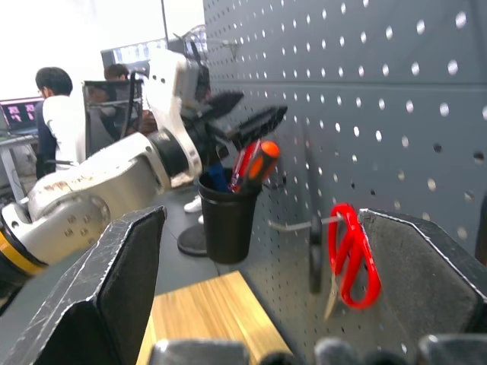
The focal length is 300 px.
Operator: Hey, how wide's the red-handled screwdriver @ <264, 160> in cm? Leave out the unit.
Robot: 3
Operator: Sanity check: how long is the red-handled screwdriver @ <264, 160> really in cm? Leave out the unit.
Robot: 7
